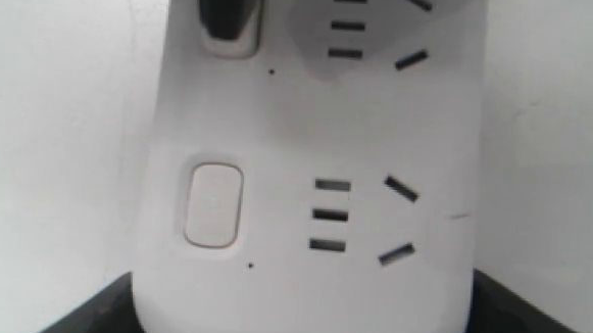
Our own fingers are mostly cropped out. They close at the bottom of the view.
Fingers up or down in cam image for the power strip at (309,308) = up
